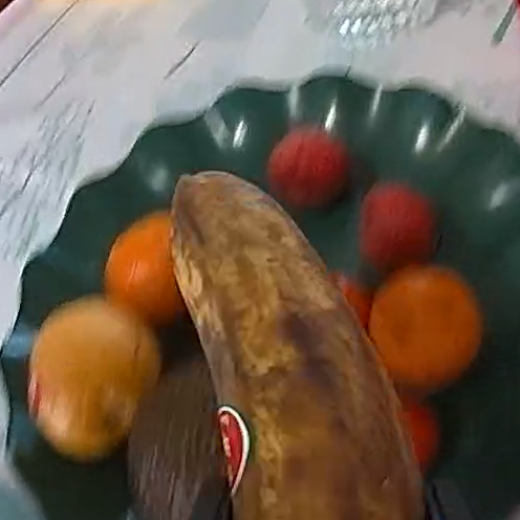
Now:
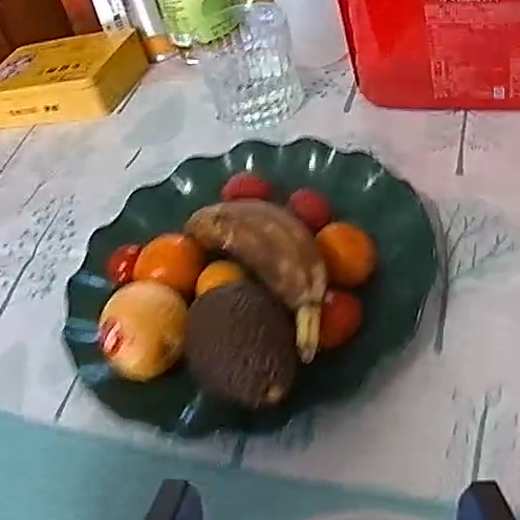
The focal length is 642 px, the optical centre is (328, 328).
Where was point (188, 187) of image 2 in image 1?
[235, 131]
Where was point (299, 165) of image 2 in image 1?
[401, 133]
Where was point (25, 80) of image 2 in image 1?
out of view
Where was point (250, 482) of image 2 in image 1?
out of view
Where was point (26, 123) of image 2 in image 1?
out of view
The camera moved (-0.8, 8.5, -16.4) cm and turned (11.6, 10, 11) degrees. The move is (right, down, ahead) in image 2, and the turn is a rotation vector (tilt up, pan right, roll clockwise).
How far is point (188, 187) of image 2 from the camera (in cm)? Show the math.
Match in image 1: (235, 131)
Lens distortion: too large to triangulate
Depth ~ 45.9 cm
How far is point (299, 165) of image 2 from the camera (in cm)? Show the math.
Match in image 1: (401, 133)
Lens distortion: too large to triangulate
Depth ~ 45.1 cm
